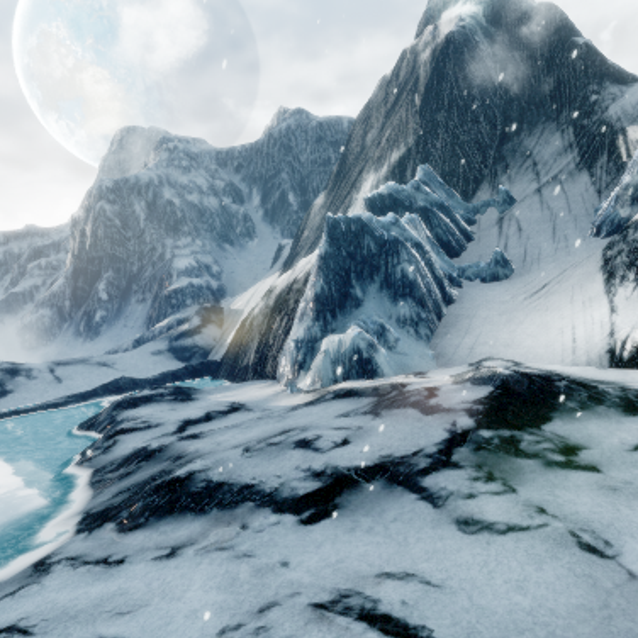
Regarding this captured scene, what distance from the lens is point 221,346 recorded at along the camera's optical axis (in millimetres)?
41362

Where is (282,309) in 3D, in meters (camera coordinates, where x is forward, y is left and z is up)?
(27.08, 1.83, 0.38)

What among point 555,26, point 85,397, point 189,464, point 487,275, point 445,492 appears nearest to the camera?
point 445,492

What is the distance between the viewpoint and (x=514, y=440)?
9.28 m

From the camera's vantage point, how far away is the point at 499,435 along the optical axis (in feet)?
31.1

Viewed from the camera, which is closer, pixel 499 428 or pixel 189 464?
pixel 499 428

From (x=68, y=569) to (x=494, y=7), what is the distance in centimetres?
5203

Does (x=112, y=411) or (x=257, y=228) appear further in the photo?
(x=257, y=228)

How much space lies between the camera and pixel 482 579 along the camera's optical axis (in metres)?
5.66

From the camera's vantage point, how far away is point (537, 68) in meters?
41.6

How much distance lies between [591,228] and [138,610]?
26.9m

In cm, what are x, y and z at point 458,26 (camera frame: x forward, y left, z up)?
(4510, -1111, 2312)

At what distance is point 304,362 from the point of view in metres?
22.7

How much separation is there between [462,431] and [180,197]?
65.9 meters

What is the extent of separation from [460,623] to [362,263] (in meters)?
21.5

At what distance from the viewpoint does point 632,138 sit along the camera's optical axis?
104 feet

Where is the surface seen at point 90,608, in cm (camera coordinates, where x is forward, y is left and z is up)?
(609, 267, -339)

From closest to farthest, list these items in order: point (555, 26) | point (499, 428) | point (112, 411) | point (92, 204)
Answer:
point (499, 428), point (112, 411), point (555, 26), point (92, 204)

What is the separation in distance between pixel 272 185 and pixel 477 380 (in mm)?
66004

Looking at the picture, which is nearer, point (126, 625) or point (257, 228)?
point (126, 625)

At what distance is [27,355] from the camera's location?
195 ft

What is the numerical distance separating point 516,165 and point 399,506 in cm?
3345

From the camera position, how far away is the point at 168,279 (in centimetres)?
5670
